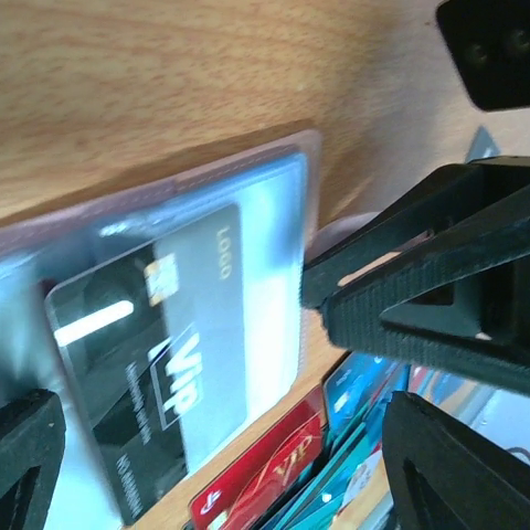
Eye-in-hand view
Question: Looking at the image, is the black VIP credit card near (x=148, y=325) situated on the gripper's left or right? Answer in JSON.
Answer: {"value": "left"}

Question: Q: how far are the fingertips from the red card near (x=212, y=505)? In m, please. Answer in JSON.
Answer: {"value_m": 0.110}

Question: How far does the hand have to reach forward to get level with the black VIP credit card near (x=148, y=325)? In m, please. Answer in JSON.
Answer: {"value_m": 0.018}

